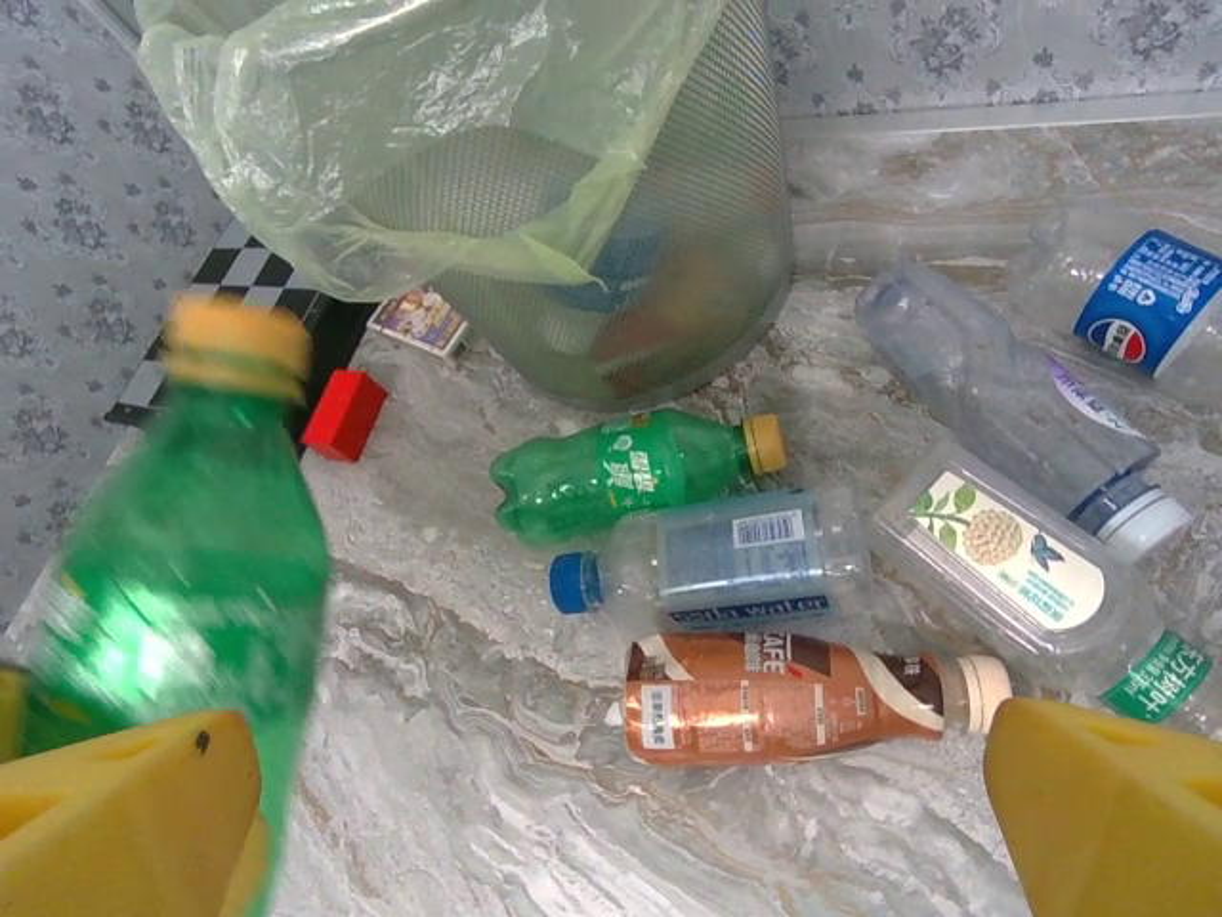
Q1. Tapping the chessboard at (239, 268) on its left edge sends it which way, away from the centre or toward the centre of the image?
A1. toward the centre

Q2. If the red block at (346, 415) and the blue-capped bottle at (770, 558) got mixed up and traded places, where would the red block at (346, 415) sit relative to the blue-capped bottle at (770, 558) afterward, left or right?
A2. right

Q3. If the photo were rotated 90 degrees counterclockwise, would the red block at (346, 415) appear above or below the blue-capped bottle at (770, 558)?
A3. below

